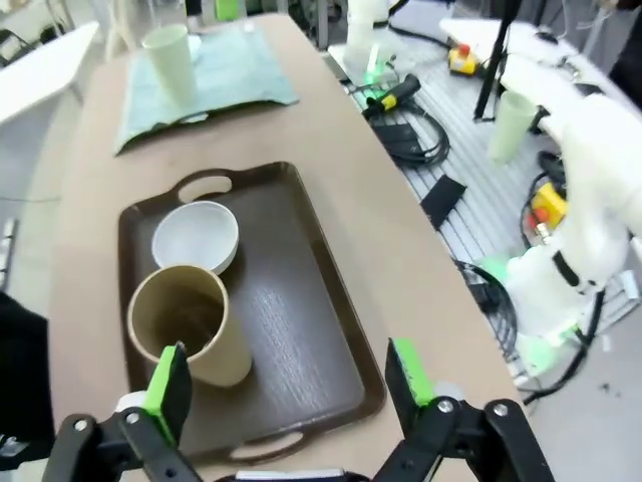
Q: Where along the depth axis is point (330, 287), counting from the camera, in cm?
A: roughly 46 cm
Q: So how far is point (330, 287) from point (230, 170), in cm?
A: roughly 24 cm
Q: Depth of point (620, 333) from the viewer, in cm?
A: roughly 54 cm
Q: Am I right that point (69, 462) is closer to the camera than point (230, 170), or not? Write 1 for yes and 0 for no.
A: 1
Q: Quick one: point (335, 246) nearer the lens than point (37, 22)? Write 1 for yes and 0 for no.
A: 1
